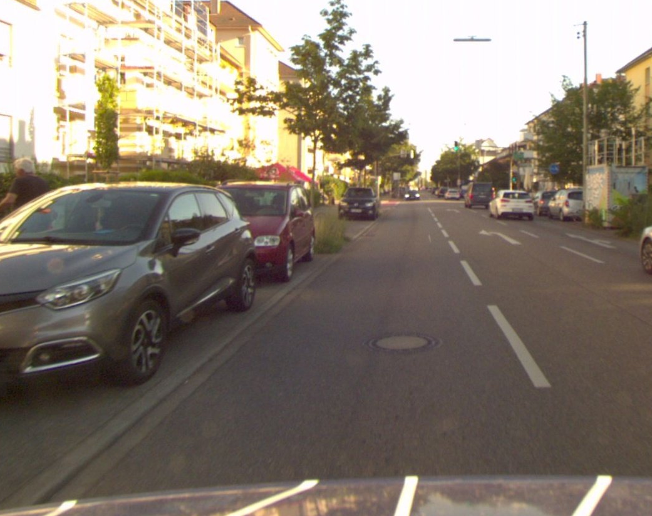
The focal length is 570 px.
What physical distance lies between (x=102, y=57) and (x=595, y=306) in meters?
25.8

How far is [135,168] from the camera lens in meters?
27.9

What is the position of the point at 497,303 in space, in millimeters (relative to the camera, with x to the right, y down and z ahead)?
(2584, 666, 8304)

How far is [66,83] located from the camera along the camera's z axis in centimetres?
2363

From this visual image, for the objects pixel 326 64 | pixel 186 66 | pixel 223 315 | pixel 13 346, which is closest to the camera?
pixel 13 346

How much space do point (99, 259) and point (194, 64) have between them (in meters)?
31.7

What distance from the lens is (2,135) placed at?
765 inches

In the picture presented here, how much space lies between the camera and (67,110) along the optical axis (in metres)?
23.7

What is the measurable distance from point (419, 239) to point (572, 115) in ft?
89.7

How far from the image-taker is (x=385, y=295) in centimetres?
890

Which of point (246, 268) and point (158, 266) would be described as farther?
point (246, 268)

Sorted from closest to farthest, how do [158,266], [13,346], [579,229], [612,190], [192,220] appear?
[13,346], [158,266], [192,220], [612,190], [579,229]

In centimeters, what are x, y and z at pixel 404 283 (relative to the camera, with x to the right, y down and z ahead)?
(140, 41, 973)

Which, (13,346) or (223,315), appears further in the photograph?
(223,315)

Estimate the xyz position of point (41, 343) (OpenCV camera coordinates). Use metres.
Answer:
(-1.78, 0.52, 4.08)

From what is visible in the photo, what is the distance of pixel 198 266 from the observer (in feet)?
19.3

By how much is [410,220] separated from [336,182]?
4723 cm

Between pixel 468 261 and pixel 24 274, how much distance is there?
33.5 ft

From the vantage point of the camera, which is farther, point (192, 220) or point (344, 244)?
point (344, 244)

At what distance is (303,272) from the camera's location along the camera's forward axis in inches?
451

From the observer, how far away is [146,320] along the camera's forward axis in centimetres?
498

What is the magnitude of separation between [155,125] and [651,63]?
37.2 metres

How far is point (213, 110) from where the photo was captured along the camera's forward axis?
3810cm
